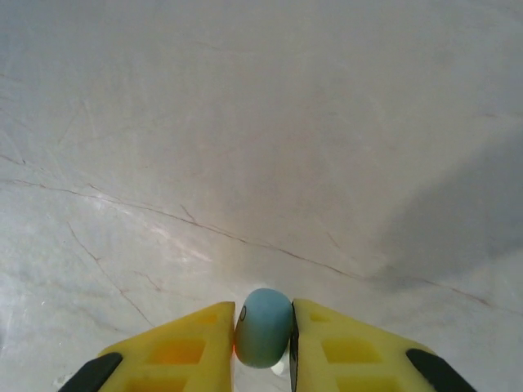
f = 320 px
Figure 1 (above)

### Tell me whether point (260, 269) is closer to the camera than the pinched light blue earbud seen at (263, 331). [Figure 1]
no

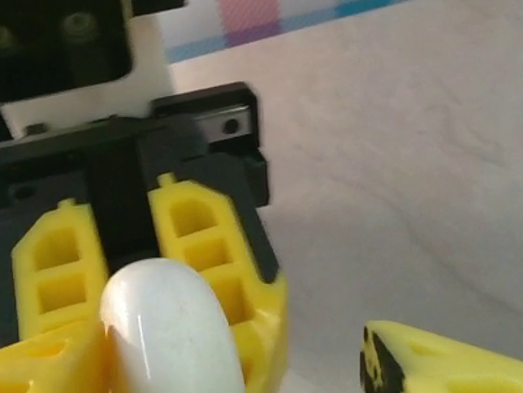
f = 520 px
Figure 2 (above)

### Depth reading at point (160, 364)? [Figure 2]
82 mm

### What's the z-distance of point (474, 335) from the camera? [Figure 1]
105 mm

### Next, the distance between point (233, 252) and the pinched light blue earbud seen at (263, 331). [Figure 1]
31 mm

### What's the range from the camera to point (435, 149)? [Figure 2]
525 mm

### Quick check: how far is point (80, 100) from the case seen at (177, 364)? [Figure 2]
98 mm

